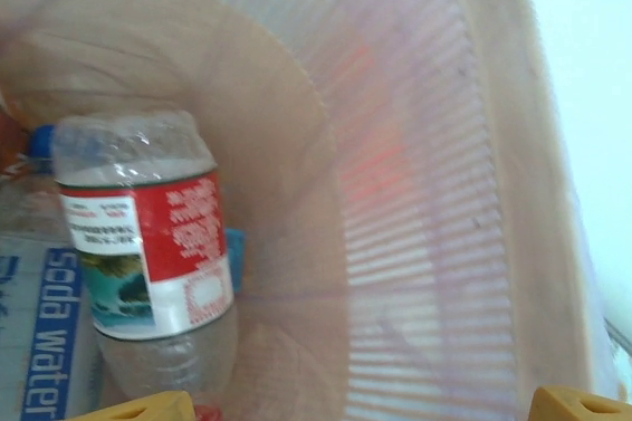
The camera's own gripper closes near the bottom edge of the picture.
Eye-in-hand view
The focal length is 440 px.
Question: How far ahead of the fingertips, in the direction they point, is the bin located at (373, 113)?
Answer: 13.1 cm.

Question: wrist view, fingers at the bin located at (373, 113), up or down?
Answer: Up.

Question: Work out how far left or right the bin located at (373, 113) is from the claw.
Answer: 0.6 cm to the right.

